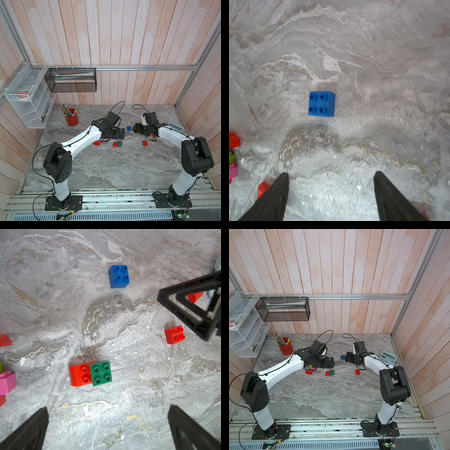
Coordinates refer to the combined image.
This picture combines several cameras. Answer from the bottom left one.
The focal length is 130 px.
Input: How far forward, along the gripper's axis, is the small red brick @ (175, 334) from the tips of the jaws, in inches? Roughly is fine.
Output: 7
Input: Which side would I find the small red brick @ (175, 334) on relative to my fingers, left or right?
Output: right
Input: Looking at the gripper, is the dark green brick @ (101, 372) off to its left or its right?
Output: left
